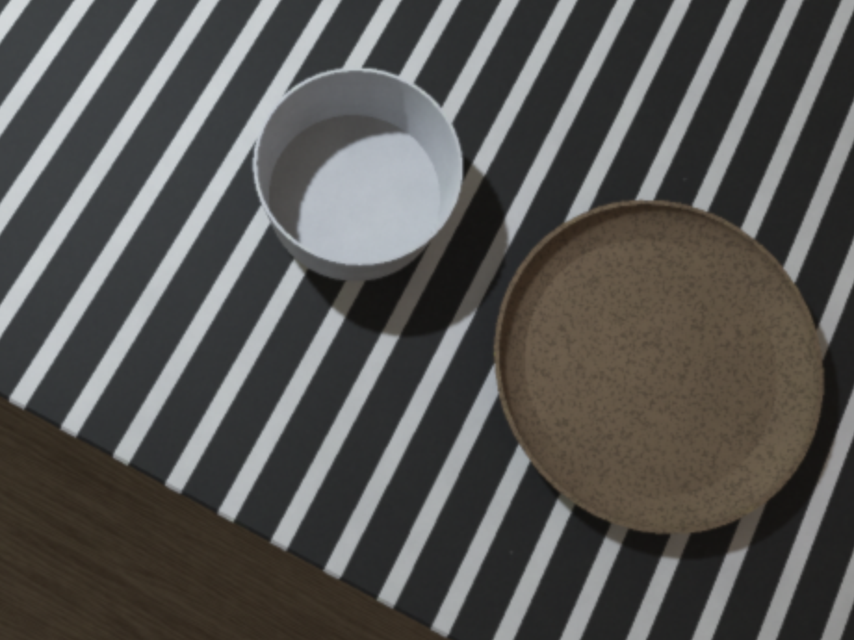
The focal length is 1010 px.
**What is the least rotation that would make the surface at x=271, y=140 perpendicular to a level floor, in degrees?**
5 degrees

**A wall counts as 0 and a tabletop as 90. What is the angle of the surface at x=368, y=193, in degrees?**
90 degrees

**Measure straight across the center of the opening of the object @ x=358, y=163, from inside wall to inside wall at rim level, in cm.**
11 cm

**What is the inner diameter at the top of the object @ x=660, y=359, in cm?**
18 cm

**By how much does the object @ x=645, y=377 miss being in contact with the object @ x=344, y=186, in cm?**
5 cm

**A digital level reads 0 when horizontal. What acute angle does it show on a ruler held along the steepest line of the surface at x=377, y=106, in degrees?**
84 degrees

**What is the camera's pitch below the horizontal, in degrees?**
77 degrees

